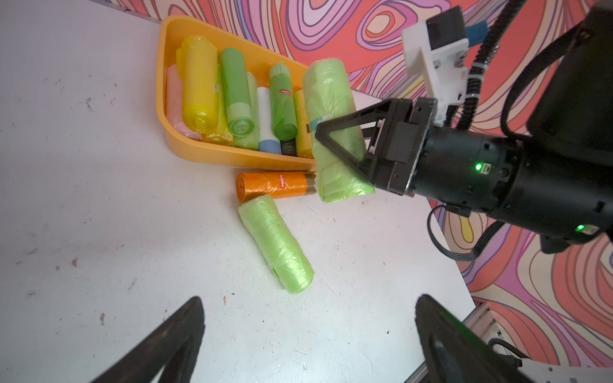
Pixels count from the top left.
The forward distance from the fingertips along the gripper's axis to the storage box at pixel (212, 152) is 8.9 inches.
In this image, the storage box at pixel (212, 152) sits on the gripper's left.
